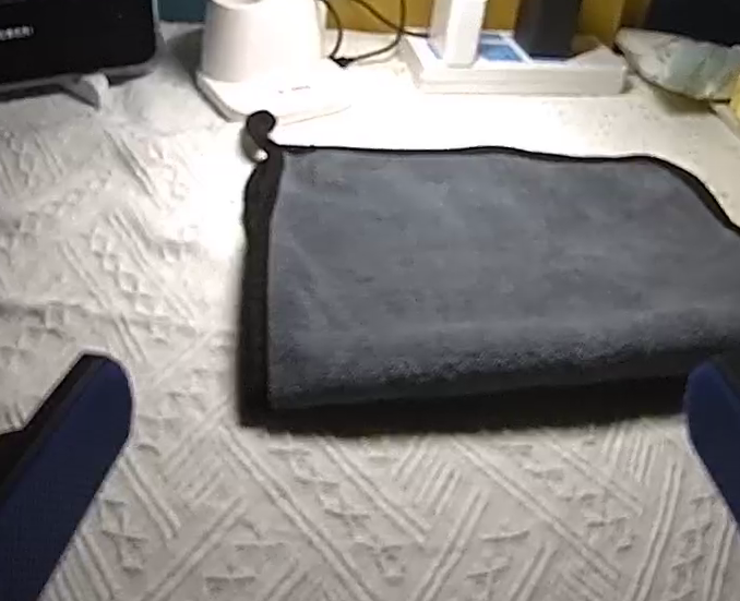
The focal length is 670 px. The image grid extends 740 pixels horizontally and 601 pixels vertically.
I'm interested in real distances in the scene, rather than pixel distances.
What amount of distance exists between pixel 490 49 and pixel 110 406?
492 millimetres

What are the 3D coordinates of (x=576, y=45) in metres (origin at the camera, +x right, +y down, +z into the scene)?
(0.189, -0.228, 0.555)

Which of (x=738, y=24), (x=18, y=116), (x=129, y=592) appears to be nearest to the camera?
(x=129, y=592)

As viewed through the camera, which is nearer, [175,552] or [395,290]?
[175,552]

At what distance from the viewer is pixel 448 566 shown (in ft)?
0.79

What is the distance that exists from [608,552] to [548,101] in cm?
38.7

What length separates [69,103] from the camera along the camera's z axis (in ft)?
1.42

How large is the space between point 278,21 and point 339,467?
318 millimetres

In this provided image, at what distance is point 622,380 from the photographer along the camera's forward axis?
0.30 m

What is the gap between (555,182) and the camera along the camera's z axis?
0.42 metres

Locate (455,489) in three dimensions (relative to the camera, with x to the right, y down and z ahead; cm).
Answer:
(3.4, 7.9, 26.7)

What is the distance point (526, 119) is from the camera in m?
0.49

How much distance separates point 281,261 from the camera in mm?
331

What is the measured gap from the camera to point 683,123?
522mm

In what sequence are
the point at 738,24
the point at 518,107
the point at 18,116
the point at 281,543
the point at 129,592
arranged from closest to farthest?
the point at 129,592 → the point at 281,543 → the point at 18,116 → the point at 518,107 → the point at 738,24

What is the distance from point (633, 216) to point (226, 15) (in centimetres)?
30.6

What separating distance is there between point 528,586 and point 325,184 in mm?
252

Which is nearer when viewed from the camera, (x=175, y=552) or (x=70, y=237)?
(x=175, y=552)

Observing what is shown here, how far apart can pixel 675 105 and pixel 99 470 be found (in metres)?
0.58

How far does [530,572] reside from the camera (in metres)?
0.24

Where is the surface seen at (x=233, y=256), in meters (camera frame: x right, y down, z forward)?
(-0.072, -0.022, 0.349)

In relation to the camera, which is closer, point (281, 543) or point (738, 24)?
point (281, 543)

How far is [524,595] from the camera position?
234 mm
